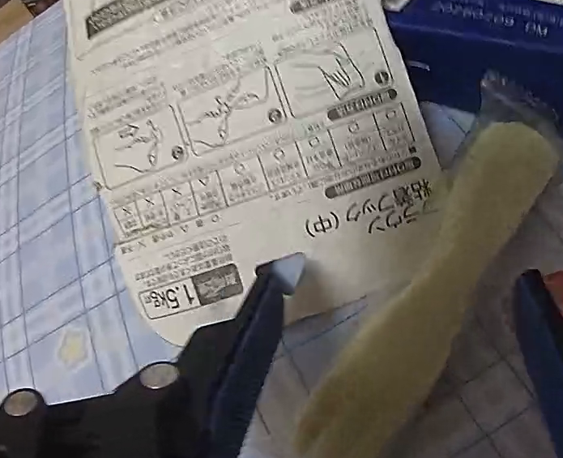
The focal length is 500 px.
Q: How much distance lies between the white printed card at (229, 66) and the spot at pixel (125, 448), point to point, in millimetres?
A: Approx. 113 mm
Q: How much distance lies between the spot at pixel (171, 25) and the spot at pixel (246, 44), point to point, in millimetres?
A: Approx. 27 mm
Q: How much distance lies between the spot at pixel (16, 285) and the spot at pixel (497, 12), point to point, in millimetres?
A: Approx. 220 mm
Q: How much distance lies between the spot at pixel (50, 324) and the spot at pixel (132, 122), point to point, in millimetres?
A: Approx. 91 mm
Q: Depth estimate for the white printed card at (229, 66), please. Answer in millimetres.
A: Approx. 146 mm
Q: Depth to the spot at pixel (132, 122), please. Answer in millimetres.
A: Approx. 156 mm
